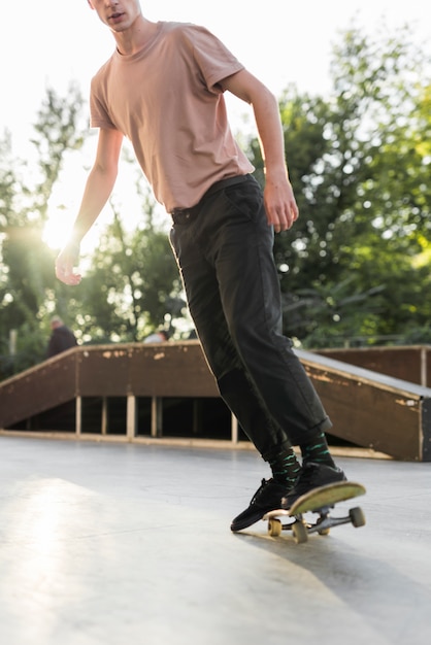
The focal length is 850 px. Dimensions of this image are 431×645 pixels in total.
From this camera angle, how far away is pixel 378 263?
30328 mm

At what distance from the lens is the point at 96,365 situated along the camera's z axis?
9.24m

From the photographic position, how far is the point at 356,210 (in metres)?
29.9

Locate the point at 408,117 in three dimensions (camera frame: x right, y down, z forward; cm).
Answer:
(714, -756, 3123)

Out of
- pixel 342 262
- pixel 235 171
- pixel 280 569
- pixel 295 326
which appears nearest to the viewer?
pixel 280 569

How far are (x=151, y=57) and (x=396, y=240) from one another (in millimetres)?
29276

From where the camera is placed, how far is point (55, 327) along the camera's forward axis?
14.2 metres

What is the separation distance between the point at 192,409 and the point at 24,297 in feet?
76.0

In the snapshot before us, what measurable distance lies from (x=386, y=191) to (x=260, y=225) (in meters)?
28.5

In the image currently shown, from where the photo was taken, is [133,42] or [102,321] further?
[102,321]

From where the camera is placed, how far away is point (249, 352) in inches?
103

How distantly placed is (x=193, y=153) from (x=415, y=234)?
30.3 metres

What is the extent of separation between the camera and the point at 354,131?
29453 millimetres

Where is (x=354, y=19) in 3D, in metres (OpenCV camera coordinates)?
(5.04, -11.03, 30.72)

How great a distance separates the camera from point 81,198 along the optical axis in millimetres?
3279

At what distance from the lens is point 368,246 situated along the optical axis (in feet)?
102

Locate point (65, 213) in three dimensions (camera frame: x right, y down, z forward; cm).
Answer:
(-548, -397, 3088)

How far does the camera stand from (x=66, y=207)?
1204 inches

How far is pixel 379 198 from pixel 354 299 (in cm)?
993

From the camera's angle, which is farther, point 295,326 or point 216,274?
point 295,326

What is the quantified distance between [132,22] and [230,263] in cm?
91

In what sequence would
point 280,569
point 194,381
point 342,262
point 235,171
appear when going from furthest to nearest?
point 342,262 > point 194,381 > point 235,171 > point 280,569

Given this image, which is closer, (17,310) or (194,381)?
(194,381)
